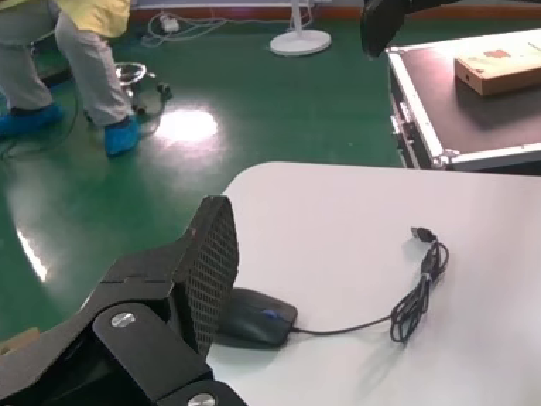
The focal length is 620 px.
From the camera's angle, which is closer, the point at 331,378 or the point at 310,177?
the point at 331,378

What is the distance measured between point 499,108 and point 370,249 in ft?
3.136

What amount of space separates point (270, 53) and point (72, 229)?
67.36 inches

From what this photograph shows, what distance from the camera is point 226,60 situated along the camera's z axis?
3.484 m

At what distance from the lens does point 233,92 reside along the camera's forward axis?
312.8 centimetres

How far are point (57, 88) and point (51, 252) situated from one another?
4.560 ft

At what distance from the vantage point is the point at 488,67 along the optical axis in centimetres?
159.2

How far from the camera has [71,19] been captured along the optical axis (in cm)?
245.6

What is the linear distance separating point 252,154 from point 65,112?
0.993 m

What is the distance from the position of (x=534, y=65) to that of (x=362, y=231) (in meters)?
1.091

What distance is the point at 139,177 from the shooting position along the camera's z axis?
2518mm

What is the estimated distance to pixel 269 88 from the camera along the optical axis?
3148mm

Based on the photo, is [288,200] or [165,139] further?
[165,139]

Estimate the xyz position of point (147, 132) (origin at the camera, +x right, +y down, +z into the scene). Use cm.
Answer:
(-51.7, -31.1, 282.4)

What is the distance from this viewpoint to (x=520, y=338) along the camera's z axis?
0.568m

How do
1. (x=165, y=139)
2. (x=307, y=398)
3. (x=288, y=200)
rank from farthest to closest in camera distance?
(x=165, y=139), (x=288, y=200), (x=307, y=398)

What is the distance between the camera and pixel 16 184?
8.353 ft

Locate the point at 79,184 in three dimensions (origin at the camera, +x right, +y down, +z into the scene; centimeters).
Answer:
(-70.3, -7.3, 251.2)

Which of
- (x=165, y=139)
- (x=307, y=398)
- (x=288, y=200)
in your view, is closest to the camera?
(x=307, y=398)

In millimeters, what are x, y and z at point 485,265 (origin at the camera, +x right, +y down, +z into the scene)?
(239, 70, 659)

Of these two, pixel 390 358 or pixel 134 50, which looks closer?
pixel 390 358

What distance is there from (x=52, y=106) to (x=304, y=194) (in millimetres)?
2460

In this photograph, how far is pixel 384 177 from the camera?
2.723 feet
